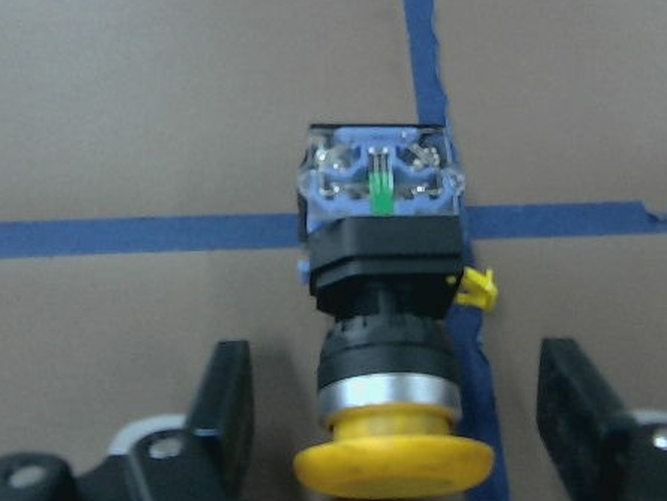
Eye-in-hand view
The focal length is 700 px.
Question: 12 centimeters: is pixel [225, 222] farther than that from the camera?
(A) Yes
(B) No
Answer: A

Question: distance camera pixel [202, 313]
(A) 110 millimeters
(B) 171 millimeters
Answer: B

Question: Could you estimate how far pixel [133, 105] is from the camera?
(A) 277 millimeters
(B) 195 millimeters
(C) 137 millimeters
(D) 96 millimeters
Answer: B

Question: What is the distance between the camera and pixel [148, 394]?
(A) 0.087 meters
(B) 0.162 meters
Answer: B

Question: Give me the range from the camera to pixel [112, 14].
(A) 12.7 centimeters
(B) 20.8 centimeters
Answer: B

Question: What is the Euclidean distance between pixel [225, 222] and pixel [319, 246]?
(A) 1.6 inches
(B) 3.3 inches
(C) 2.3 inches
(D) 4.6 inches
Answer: A

